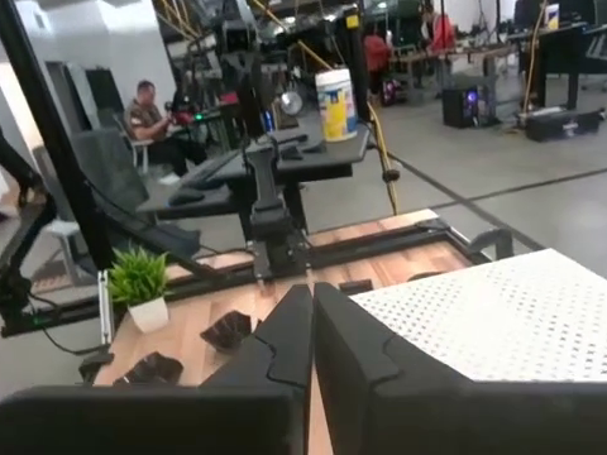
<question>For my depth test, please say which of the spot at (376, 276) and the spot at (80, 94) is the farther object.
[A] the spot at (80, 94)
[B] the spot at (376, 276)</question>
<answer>[A]</answer>
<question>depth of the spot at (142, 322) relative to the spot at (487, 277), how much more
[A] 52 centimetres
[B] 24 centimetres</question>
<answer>[B]</answer>
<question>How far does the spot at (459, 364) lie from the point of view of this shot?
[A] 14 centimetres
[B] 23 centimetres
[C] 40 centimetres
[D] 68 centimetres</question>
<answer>[C]</answer>
